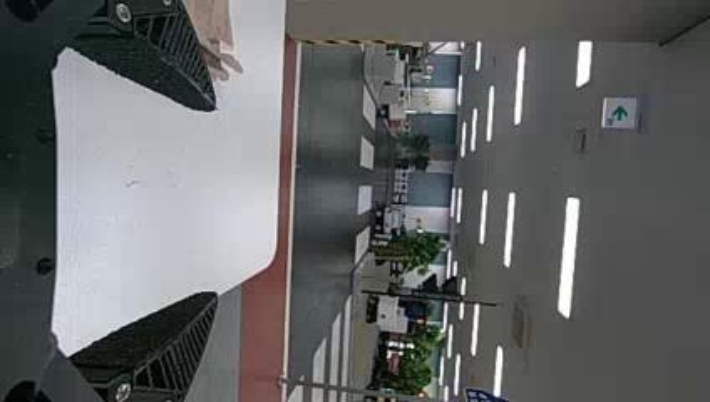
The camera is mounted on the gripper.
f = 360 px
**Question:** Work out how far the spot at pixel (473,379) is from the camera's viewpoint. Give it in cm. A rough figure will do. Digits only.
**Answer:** 844

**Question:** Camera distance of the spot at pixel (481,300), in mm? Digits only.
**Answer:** 8356

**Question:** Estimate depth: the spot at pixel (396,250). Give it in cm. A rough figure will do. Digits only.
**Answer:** 906

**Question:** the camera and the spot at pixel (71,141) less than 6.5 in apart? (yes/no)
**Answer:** No.

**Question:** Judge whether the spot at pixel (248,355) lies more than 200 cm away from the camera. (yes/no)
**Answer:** Yes.

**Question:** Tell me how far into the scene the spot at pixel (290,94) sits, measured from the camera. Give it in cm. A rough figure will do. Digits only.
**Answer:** 297

